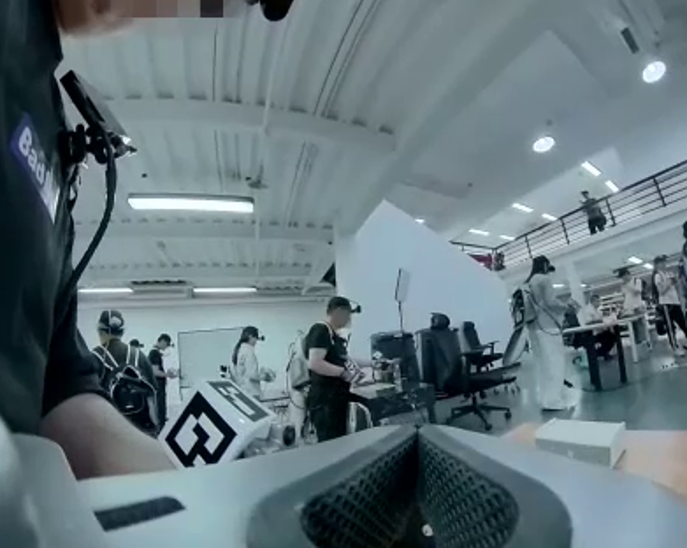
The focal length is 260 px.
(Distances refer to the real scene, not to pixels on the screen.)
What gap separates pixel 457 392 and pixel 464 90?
2.517 metres

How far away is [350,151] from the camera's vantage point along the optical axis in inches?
94.98

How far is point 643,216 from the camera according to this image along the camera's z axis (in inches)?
111.00

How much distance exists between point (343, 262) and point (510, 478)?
360.5 cm

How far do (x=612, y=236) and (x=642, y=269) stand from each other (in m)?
0.932

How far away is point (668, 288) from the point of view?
1.747 metres

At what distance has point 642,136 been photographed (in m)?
2.616

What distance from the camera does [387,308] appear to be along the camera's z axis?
11.893ft

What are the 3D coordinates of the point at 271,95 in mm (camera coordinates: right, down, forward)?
(-490, -1082, 1546)

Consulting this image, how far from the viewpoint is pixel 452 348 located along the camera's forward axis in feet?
8.370

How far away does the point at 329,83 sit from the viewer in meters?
1.702

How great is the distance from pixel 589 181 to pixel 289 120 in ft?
18.087

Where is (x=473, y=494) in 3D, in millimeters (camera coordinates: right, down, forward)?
(33, 63, 54)

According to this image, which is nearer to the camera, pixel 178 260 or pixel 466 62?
pixel 466 62

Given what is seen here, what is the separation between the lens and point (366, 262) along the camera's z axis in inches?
145.06

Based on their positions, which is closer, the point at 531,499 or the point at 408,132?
the point at 531,499

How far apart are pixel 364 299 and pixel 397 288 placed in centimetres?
57.7

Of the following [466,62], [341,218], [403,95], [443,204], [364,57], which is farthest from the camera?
[443,204]

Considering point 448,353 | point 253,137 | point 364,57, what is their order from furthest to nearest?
point 448,353
point 253,137
point 364,57

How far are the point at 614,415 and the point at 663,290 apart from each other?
233.9 centimetres

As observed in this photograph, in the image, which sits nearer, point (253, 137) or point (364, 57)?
point (364, 57)

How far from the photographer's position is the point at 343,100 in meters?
1.852

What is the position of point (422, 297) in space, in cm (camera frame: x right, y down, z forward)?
(114.8, 34.3, 377.5)
